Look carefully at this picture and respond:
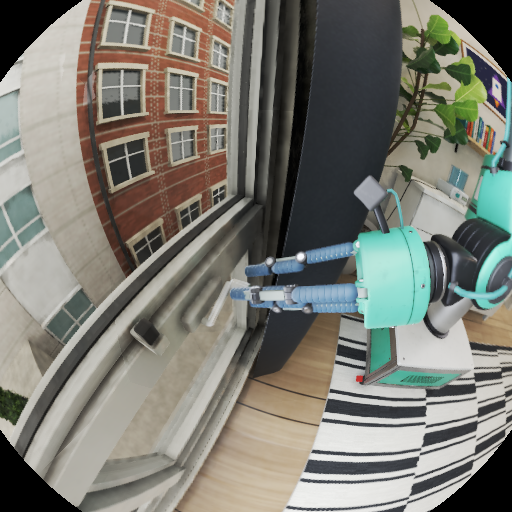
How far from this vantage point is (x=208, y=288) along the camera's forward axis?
0.249 meters

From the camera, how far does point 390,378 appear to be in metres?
0.503

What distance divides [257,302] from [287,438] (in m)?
0.734

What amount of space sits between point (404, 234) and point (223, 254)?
0.244 metres

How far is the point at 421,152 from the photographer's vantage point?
1.788 feet

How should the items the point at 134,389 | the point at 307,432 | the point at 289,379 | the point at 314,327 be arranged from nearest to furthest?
1. the point at 134,389
2. the point at 307,432
3. the point at 289,379
4. the point at 314,327

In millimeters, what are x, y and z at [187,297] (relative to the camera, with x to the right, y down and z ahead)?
(-86, 52, 219)

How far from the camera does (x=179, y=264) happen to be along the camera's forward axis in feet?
0.727

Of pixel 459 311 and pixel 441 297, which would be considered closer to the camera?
pixel 441 297

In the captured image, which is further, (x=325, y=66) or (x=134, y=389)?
(x=134, y=389)

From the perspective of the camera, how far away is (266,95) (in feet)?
0.871

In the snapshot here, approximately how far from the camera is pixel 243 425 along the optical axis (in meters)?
0.519

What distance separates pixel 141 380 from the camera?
15.0cm

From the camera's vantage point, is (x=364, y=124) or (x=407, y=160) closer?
(x=364, y=124)

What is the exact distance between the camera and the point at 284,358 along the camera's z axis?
57.8cm

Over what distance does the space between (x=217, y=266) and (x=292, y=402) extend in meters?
0.711

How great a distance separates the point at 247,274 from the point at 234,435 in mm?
715

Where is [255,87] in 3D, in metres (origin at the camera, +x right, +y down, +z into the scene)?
(-0.001, -0.311, 0.245)

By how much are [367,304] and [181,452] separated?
2.470 ft

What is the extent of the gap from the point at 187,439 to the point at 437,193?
1.558m

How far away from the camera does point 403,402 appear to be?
0.504 meters

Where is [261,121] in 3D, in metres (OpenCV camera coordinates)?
(0.011, -0.268, 0.304)

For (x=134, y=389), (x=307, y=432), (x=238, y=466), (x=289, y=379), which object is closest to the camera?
(x=134, y=389)
